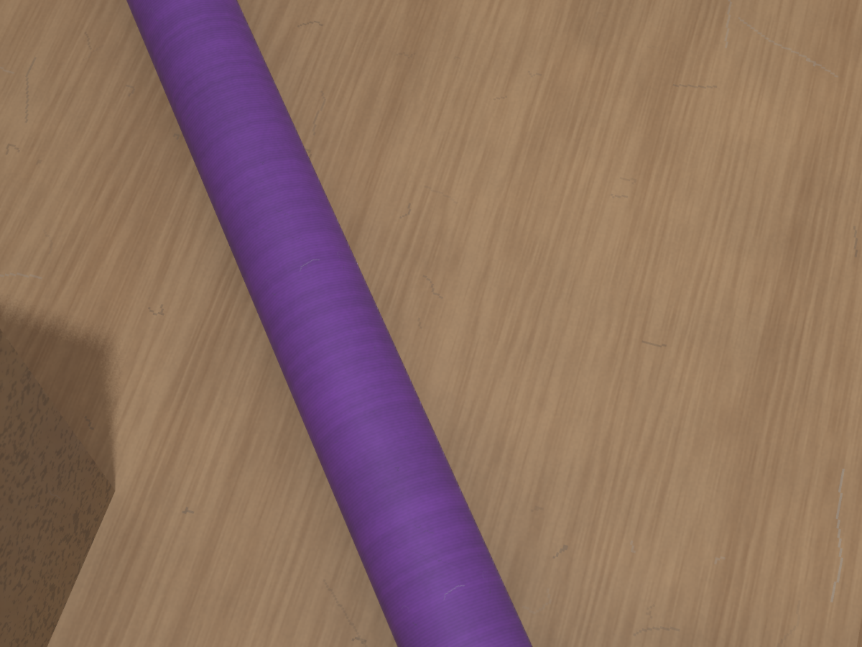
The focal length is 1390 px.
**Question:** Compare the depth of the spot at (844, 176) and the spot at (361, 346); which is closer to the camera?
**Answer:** the spot at (361, 346)

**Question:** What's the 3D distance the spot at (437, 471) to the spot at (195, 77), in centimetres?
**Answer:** 10.9 centimeters

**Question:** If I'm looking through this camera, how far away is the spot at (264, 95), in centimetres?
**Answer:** 31.9 centimeters

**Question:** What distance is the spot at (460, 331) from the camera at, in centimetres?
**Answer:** 32.1 centimeters

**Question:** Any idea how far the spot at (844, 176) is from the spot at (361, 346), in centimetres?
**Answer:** 13.0 centimeters

